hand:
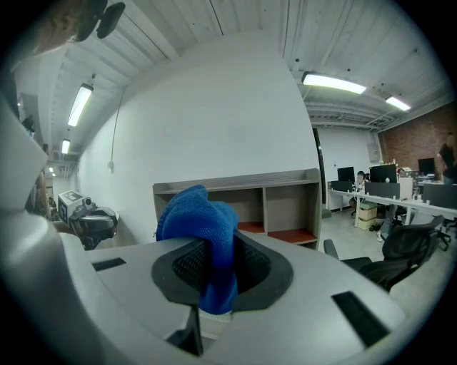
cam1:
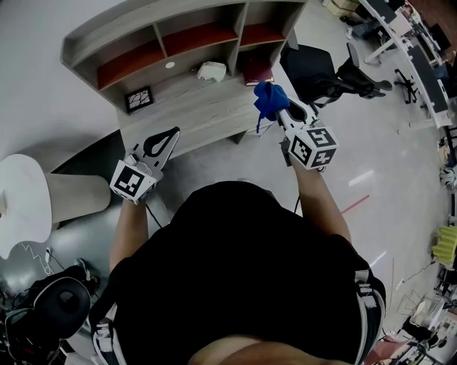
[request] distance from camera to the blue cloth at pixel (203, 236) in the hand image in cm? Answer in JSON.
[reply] {"value_cm": 7.1}
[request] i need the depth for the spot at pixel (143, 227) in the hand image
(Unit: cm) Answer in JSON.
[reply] {"value_cm": 79.1}
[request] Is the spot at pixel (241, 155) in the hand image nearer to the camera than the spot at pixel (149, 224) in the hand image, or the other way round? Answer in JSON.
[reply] {"value": "spot at pixel (241, 155) in the hand image"}
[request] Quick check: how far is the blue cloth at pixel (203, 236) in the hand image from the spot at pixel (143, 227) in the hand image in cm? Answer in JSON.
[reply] {"value_cm": 112.1}
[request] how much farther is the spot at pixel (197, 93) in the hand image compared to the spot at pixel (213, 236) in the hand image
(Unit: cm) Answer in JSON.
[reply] {"value_cm": 58.4}
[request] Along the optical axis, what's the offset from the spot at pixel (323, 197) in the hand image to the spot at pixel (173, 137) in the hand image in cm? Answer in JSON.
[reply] {"value_cm": -194.6}
